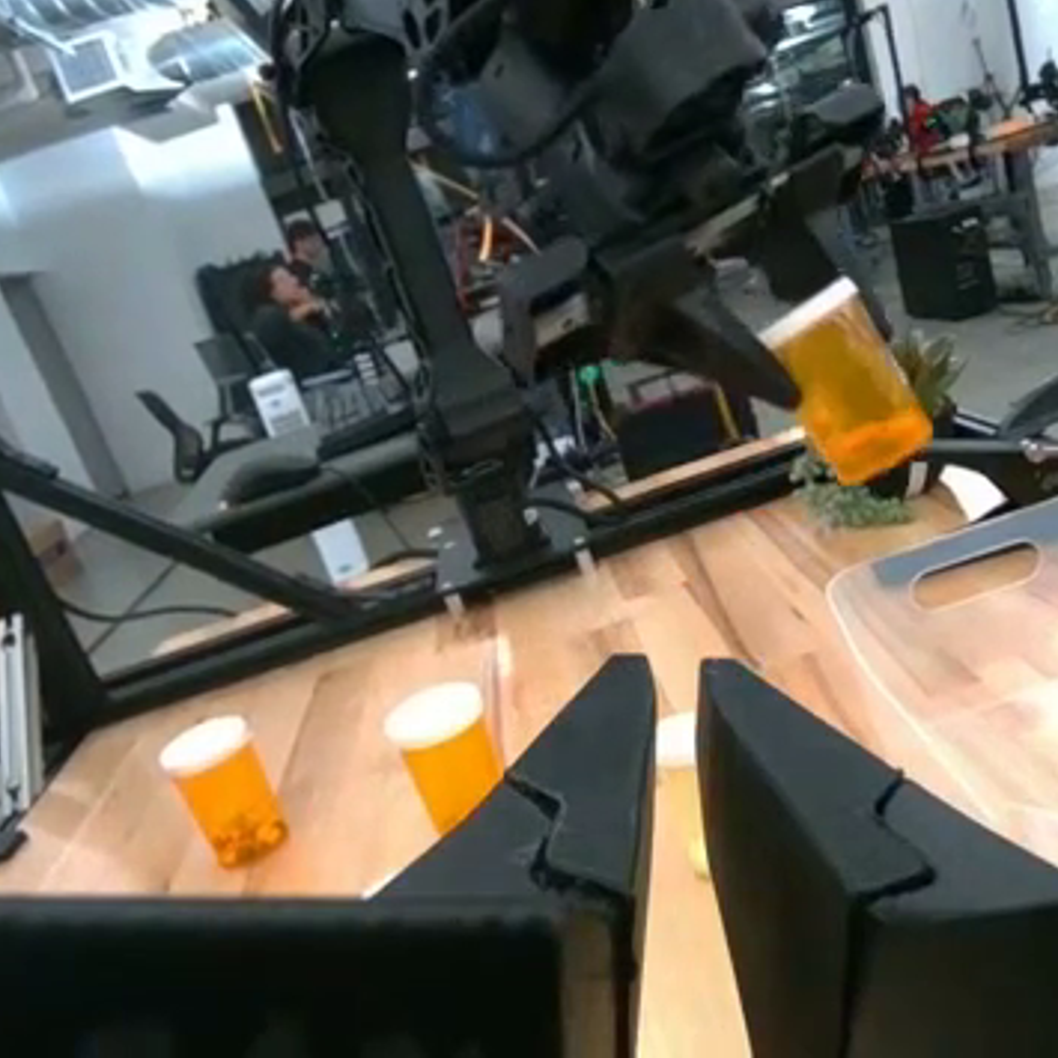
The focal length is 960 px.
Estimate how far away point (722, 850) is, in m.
0.093
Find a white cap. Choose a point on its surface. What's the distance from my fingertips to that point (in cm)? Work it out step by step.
Where the fingertips would meet: at (689, 689), depth ~ 10.9 cm
White cap: at (436, 713), depth ~ 43.2 cm
Forward = object depth - fingertip depth = 43.2 - 10.9 = 32.3 cm
Right of the fingertips ~ -8.2 cm
Down from the fingertips ~ 6.6 cm
Distance = sqrt(forward**2 + right**2 + down**2) = sqrt(32.3**2 + (-8.2)**2 + 6.6**2) = 34.0 cm
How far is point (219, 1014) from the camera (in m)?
0.035
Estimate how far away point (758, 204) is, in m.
0.377
